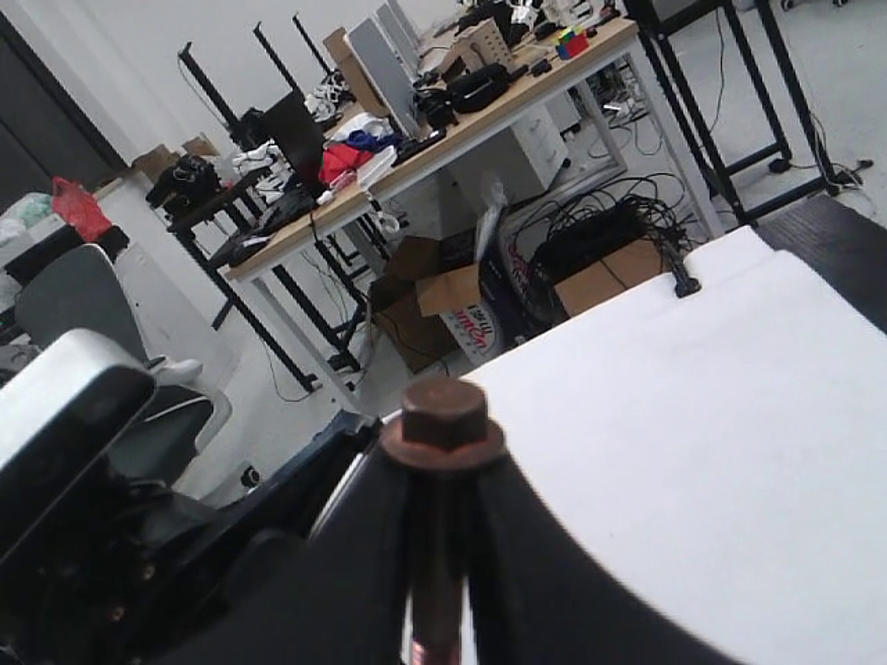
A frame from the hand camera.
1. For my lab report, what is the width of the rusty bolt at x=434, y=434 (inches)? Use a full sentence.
The real-world width of the rusty bolt at x=434, y=434 is close to 0.7 inches.
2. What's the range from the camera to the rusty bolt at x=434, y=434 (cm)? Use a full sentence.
The rusty bolt at x=434, y=434 appears at a camera distance of 10.5 centimetres.
